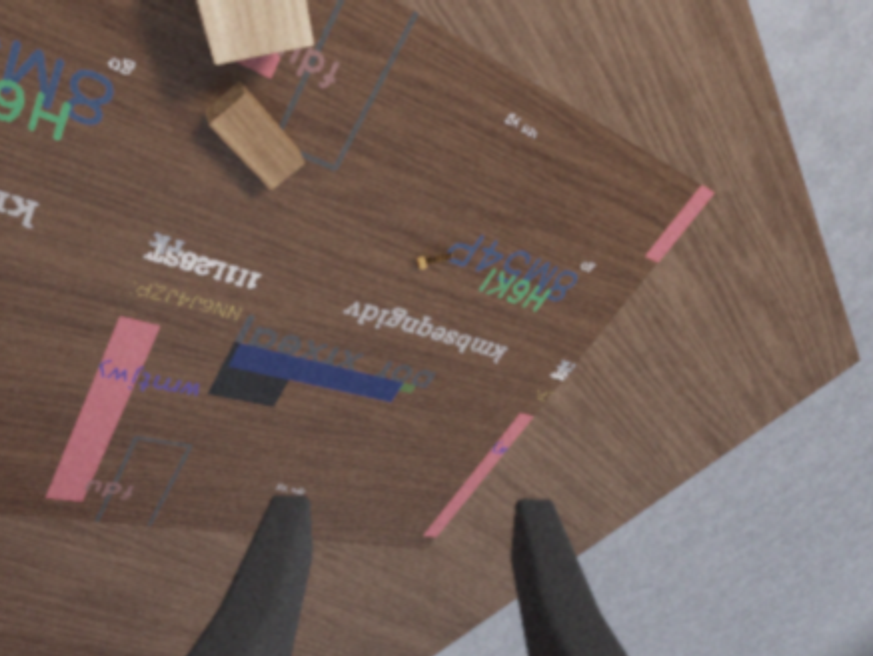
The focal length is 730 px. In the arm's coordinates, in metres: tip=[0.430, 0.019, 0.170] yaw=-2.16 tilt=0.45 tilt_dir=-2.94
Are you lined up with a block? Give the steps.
Block: pixel (254, 137)
Spot straight below the gripper: (212, 22)
Error right in the image ≈ 0.011 m
Error up in the image ≈ -0.053 m
Image right, in the arm's axes = (cos(yaw), sin(yaw)) = (cos(-2.16), sin(-2.16)) = (-0.556, -0.831)
Image up, in the arm's axes = (-sin(yaw), cos(yaw)) = (0.831, -0.556)
Move = error right × image right + error up × image up = 0.011 × (-0.556, -0.831) + (-0.053) × (0.831, -0.556) = (-0.050, 0.020) m
New position = tip + move = (0.430, 0.019) + (-0.050, 0.020) = (0.380, 0.039) m
Length of the move = √((-0.050)² + 0.020²) = 0.054 m
Lined up (within 0.02 m)? 0.054 ≥ 0.02, so no
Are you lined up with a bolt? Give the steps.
Bolt: pixel (432, 261)
Spot straight below the gripper: (212, 22)
Error right in the image ≈ 0.097 m
Error up in the image ≈ -0.138 m
Image right, in the arm's axes = (cos(yaw), sin(yaw)) = (cos(-2.16), sin(-2.16)) = (-0.556, -0.831)
Image up, in the arm's axes = (-sin(yaw), cos(yaw)) = (0.831, -0.556)
Move = error right × image right + error up × image up = 0.097 × (-0.556, -0.831) + (-0.138) × (0.831, -0.556) = (-0.169, -0.004) m
New position = tip + move = (0.430, 0.019) + (-0.169, -0.004) = (0.261, 0.015) m
Length of the move = √((-0.169)² + (-0.004)²) = 0.169 m
Lined up (within 0.02 m)? 0.169 ≥ 0.02, so no
